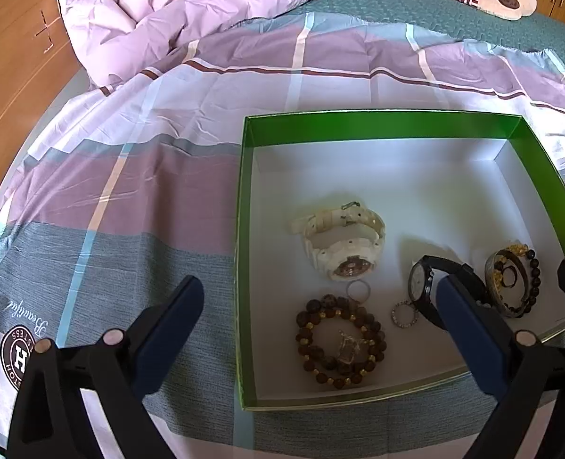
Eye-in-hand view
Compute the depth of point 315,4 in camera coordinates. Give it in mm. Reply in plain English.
The distance from the camera to point 315,4 is 507 mm.
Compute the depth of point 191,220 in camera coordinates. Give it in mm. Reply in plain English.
The distance from the camera to point 191,220 is 264 mm.
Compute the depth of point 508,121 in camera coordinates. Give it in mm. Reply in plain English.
The distance from the camera to point 508,121 is 211 mm.
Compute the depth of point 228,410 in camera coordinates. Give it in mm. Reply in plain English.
The distance from the camera to point 228,410 is 186 mm.
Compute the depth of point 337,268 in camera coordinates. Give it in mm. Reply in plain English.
The distance from the camera to point 337,268 is 205 mm.
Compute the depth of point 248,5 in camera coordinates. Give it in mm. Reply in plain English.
The distance from the camera to point 248,5 is 413 mm.
